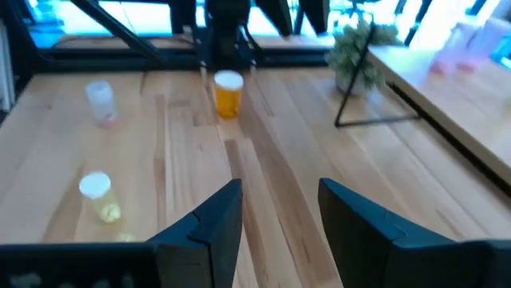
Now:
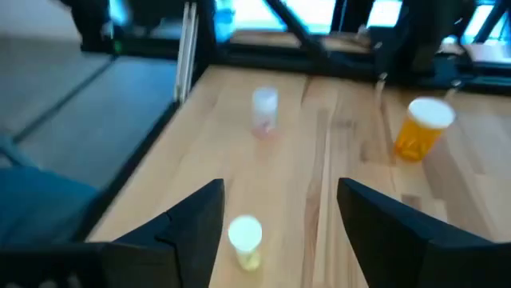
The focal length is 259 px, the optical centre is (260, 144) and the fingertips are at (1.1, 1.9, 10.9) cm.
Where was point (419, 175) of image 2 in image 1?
[235, 126]
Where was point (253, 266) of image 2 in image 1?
[115, 216]
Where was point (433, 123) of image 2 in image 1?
[232, 87]
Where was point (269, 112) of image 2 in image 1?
[107, 103]
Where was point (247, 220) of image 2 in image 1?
[98, 175]
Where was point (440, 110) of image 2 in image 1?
[235, 78]
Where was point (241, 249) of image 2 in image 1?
[93, 197]
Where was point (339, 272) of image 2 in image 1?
[185, 199]
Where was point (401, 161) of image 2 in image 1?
[222, 120]
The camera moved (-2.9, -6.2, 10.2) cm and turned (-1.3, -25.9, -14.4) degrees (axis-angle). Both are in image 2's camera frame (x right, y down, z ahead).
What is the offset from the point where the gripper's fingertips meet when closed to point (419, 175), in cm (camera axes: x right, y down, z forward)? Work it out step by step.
Same point in image 1: (235, 126)
Lens distortion: small
Corrected for the turn = (235, 126) rotated by (1.3, 25.9, 14.4) degrees = (362, 128)
Disparity in x = 362 - 419 = -57 px
Pixels from centre = 362 - 260 = 102 px
Depth = (focal length · move right - pixels from centre · move ahead) / disparity = (259 · (-2.9) - 102 · 10.2) / (-57) = (-751.1 - 1040.4) / (-57) = -1791.5 / (-57) = 31.4 cm
Right of the camera = (x - centre x) · depth / focal length = (419 - 260) · 31.4 / 259 = 19.3 cm
Down from the camera = (y - centre y) · depth / focal length = (175 - 144) · 31.4 / 259 = 3.8 cm
From the fingertips = (right, down, depth) - fingertips = (19.3, 3.8, 31.4) - (1.1, 1.9, 10.9) = (18.2, 1.9, 20.5) cm
Is that point where the fingertips would close? no
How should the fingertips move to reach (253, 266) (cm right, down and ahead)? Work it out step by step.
Same point in image 1: (115, 216)
Lens distortion: small
Corrected for the turn = (115, 216) rotated by (1.3, 25.9, 14.4) degrees = (234, 181)
Disparity in y = 181 - 266 = -85 px
Pixels from centre = 181 - 144 = 37 px
Depth = (focal length · move down - pixels from centre · move ahead) / disparity = (259 · (-6.2) - 37 · 10.2) / (-85) = (-1605.8 - 377.4) / (-85) = -1983.2 / (-85) = 23.3 cm
Right of the camera = (x - centre x) · depth / focal length = (253 - 260) · 23.3 / 259 = -0.6 cm
Down from the camera = (y - centre y) · depth / focal length = (266 - 144) · 23.3 / 259 = 11.0 cm
From the fingertips = (right, down, depth) - fingertips = (-0.6, 11.0, 23.3) - (1.1, 1.9, 10.9) = (-1.7, 9.1, 12.4) cm
Is that point where the fingertips would close? no
